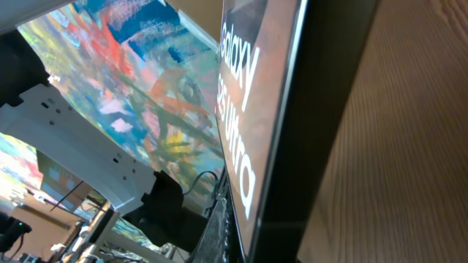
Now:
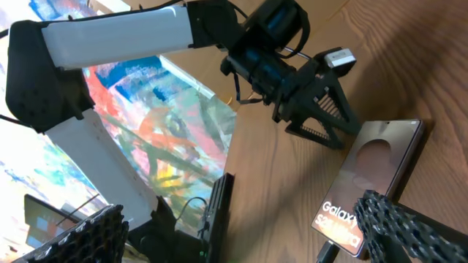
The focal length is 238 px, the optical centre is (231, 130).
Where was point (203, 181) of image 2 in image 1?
[213, 151]
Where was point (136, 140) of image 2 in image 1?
[147, 102]
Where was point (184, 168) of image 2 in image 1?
[195, 136]
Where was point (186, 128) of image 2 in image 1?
[201, 94]
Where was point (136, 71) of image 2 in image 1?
[151, 26]
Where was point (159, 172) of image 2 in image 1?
[169, 136]
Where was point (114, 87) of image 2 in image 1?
[127, 42]
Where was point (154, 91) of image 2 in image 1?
[170, 51]
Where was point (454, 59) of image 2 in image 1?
out of view
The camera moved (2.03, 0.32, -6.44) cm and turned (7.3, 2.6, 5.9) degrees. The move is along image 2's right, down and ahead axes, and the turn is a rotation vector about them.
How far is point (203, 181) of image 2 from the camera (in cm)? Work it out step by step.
Same point in image 1: (213, 151)
Lens distortion: small
Without the rotation = (213, 151) rotated by (-7.3, -2.6, -5.9) degrees = (206, 185)
Shift in y = 185 - 181 = 4 px, too small to triangulate
Depth ≈ 125.4 cm
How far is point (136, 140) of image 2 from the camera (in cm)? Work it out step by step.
Same point in image 1: (147, 102)
Lens distortion: small
Without the rotation = (147, 102) rotated by (-7.3, -2.6, -5.9) degrees = (134, 142)
Shift in x = 134 - 136 = -2 px, too small to triangulate
Depth ≈ 116.0 cm
